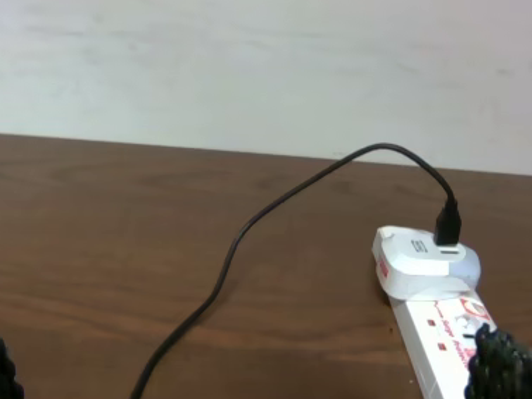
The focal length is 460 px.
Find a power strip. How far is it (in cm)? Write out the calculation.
Location: (428, 272)
Edge pixels: (406, 349), (489, 318)
Size in pixels = sqrt((489 - 406)^2 + (349 - 318)^2) = 89 px
True size ≈ 6.2 cm
Depth = focal length * true size / size in pixels = 460 * 6.2 / 89 = 32.0 cm
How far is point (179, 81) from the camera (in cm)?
57.1
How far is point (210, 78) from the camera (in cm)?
56.8
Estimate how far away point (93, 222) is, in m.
0.45
